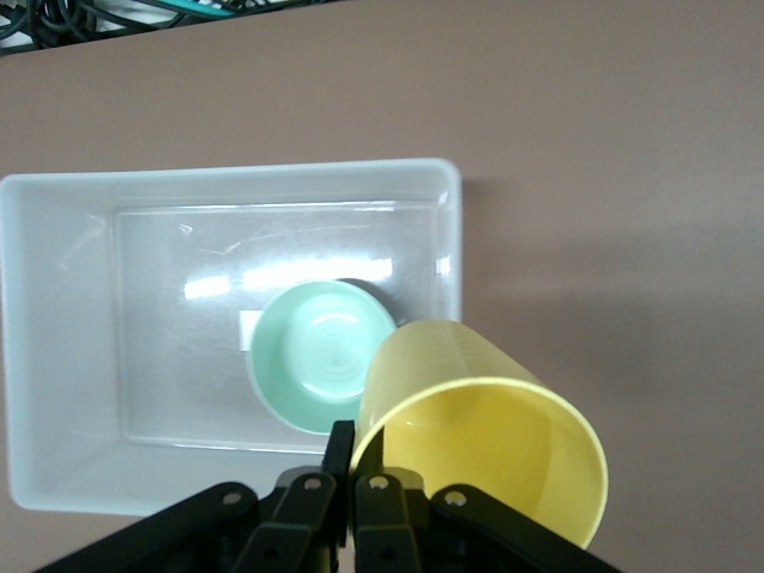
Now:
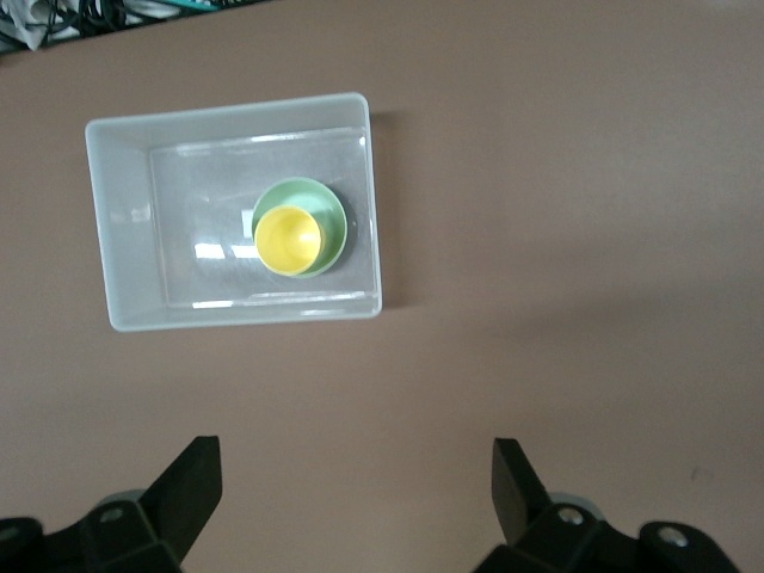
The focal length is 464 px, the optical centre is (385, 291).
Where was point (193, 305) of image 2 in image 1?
[167, 441]
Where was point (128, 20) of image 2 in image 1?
[101, 27]
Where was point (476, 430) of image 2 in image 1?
out of view
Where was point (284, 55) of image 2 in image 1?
[325, 86]
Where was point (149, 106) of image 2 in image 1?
[122, 149]
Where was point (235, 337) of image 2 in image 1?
hidden
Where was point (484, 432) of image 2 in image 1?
out of view
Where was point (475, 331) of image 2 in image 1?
hidden
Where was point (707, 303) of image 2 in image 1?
out of view
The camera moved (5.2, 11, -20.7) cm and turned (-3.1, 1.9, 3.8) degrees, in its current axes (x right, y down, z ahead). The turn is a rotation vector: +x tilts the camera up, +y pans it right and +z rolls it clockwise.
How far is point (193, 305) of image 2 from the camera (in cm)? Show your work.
In image 1: (167, 441)
Lens distortion: small
Without the rotation = (167, 441) rotated by (3.1, -1.9, -3.8) degrees = (161, 430)
Disparity in y = 430 - 305 = 125 px
Pixels from centre = 430 - 291 = 139 px
Depth = (focal length * move down - pixels from centre * move ahead) / disparity = (464 * 11 - 139 * (-20.7)) / 125 = (5104 - (-2877.3)) / 125 = 7981.3 / 125 = 63.9 cm
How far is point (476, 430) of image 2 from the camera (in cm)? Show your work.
In image 1: out of view, so can't triangulate
Depth ≈ 61.8 cm
